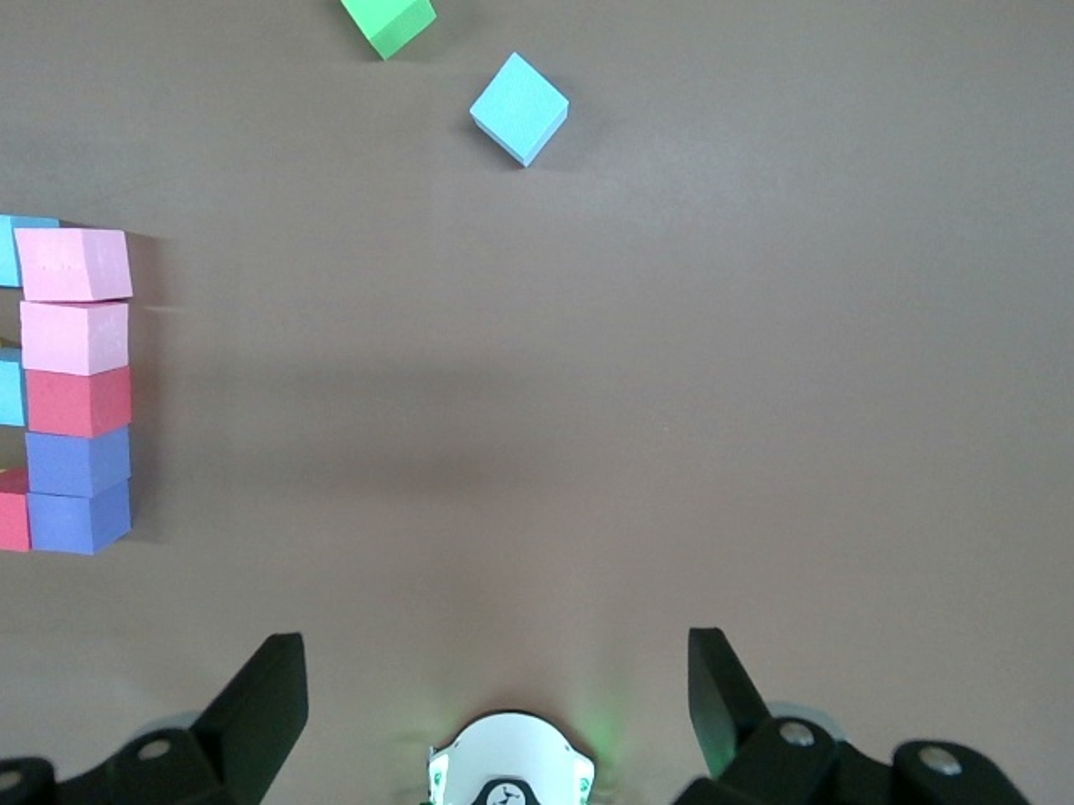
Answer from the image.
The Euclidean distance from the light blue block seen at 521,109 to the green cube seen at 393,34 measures one hundred twenty-eight millimetres.
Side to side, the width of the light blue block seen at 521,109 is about sixty-five millimetres.
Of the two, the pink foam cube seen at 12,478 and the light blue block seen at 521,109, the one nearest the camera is the light blue block.
